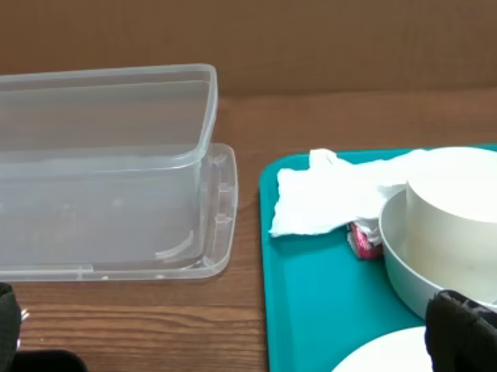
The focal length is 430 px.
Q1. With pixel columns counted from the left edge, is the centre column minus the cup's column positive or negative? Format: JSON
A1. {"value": "negative"}

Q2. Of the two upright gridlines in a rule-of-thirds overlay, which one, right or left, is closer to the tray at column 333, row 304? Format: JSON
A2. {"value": "right"}

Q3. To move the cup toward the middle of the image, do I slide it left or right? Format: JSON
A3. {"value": "left"}

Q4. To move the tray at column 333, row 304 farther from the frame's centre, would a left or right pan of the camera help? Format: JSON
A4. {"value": "left"}

